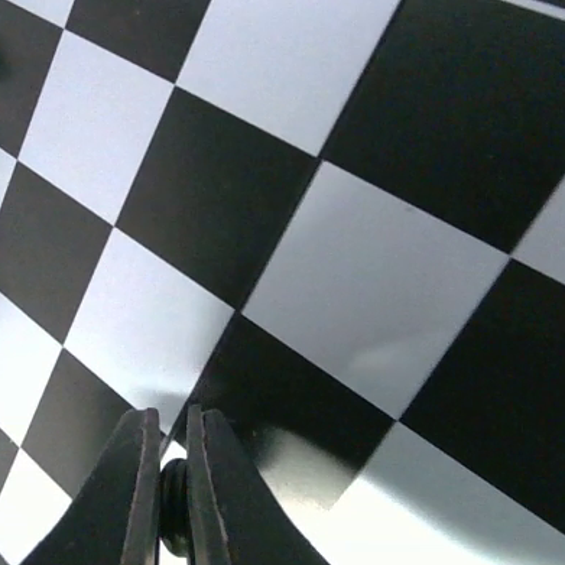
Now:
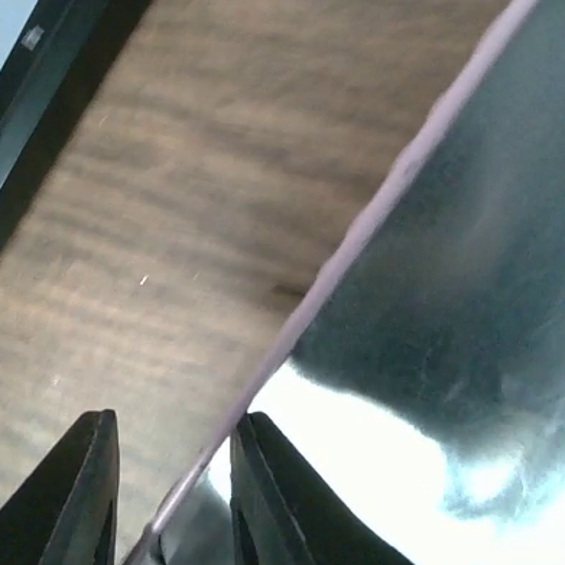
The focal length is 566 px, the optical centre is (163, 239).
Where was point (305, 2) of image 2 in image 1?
out of view
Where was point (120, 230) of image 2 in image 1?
out of view
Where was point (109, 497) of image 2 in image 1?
on the gripper
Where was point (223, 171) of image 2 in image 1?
out of view
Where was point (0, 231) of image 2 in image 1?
out of view
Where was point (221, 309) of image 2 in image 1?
out of view
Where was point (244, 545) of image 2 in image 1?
on the gripper
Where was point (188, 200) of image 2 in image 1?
out of view
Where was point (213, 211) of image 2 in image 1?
out of view
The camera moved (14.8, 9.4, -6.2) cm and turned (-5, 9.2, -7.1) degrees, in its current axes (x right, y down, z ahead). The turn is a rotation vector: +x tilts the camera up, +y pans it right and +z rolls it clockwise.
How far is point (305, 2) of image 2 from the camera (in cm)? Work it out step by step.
Same point in image 1: out of view, so can't triangulate
Depth ≈ 11.4 cm
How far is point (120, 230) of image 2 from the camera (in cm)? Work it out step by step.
Same point in image 1: out of view, so can't triangulate
Depth ≈ 13.6 cm
